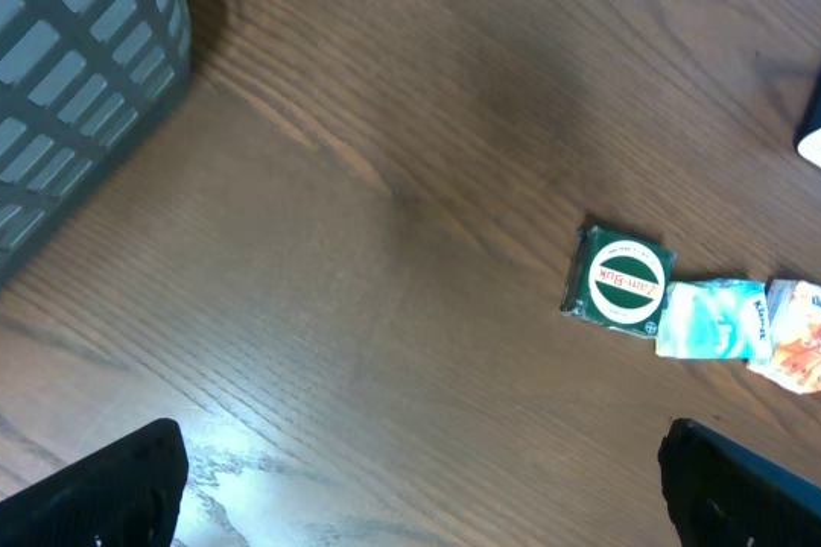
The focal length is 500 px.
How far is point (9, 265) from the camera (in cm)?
28.9
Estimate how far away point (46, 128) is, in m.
0.217
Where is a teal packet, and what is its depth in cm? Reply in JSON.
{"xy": [713, 327], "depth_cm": 33.2}
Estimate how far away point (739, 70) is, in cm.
39.0
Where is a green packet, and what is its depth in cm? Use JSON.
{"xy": [622, 266], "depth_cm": 33.2}
